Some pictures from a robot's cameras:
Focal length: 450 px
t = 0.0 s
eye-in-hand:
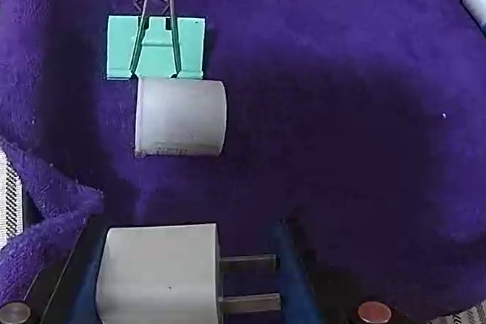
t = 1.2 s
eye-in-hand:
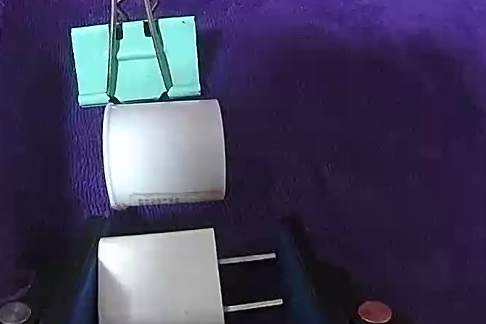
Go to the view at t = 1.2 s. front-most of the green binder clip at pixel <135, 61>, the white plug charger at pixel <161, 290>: white plug charger
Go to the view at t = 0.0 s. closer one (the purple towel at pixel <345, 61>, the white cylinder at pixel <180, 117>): white cylinder
